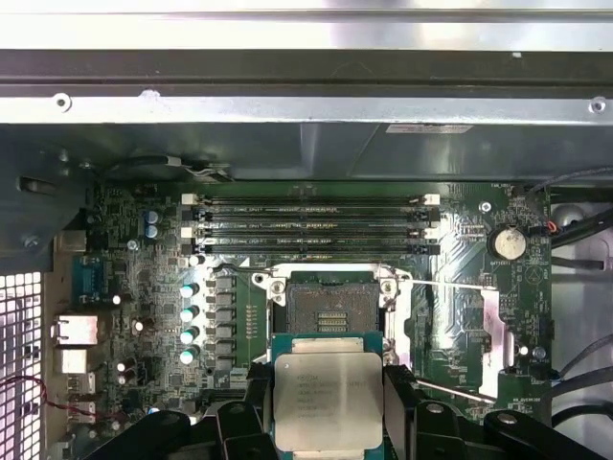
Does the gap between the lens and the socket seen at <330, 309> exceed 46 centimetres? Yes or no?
No.
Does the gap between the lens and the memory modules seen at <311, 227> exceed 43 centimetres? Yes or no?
No.
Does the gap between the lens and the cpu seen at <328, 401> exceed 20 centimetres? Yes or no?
No.
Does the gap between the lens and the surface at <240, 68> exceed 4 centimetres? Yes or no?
Yes.
